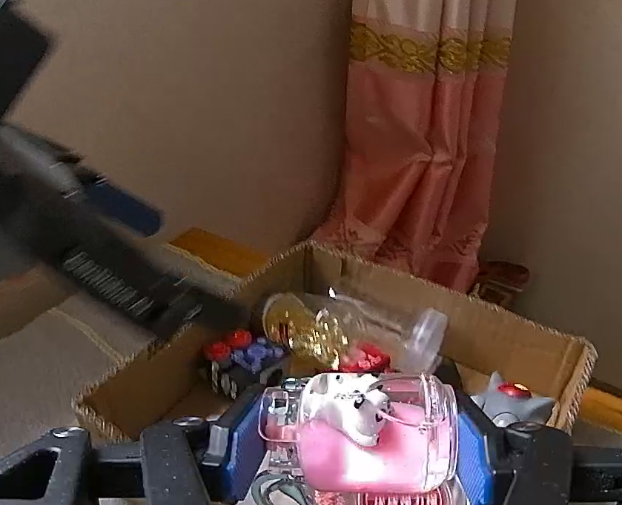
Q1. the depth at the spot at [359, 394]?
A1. approximately 121 mm

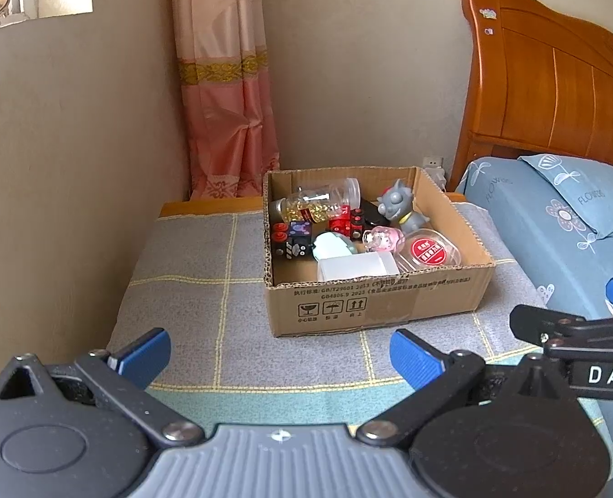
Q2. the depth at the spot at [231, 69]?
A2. approximately 697 mm

